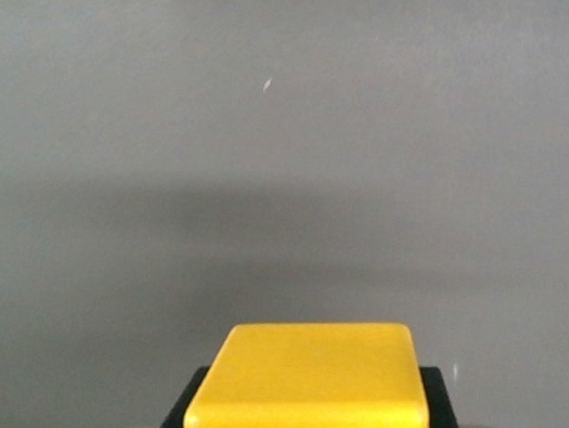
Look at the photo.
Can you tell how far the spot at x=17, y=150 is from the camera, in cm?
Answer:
40.8 cm
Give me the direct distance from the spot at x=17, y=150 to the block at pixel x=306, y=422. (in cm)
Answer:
35.7 cm
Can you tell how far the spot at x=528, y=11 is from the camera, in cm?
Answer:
33.1 cm
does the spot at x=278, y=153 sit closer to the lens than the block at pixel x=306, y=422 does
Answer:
No
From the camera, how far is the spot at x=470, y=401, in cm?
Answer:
39.9 cm
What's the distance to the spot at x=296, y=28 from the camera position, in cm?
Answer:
35.6 cm
